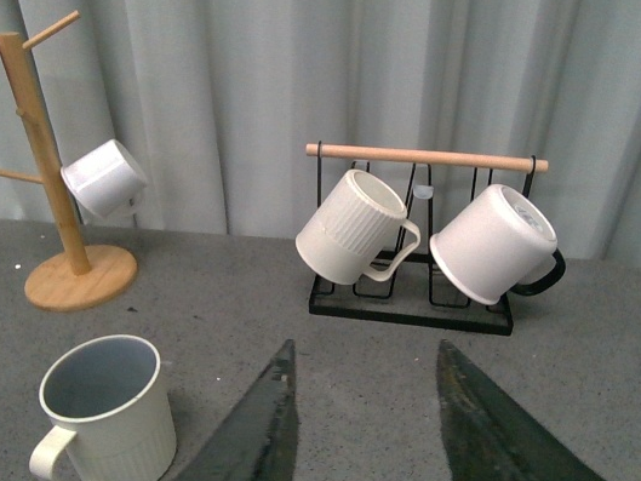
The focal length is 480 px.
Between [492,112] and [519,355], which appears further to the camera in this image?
[492,112]

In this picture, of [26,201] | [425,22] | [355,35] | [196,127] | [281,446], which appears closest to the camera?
[281,446]

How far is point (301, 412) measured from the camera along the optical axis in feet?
1.42

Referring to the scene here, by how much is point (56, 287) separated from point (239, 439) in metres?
0.59

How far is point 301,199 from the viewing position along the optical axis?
2.145 feet

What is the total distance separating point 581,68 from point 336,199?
0.34m

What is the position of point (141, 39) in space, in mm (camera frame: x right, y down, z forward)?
(-208, -233, 555)

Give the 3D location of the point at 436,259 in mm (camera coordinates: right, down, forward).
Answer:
(115, 19, 480)

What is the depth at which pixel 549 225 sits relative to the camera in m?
0.46

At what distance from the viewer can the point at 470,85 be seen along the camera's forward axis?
0.59 metres

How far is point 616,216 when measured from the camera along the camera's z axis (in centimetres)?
64.2

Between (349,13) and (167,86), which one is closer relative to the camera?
(349,13)

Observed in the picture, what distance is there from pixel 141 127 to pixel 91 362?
372mm

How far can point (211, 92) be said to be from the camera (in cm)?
61.1

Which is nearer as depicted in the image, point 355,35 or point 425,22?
point 425,22

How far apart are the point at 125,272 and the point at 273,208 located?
8.37 inches

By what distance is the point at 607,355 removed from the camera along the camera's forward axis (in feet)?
1.62

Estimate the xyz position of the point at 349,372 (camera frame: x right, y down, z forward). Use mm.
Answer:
(28, 130, 475)

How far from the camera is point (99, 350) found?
37.4 centimetres

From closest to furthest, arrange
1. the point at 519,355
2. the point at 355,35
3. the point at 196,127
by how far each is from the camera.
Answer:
the point at 519,355 < the point at 355,35 < the point at 196,127

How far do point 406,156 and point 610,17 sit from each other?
0.28 metres

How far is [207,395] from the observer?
0.45 m

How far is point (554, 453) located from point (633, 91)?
0.61m
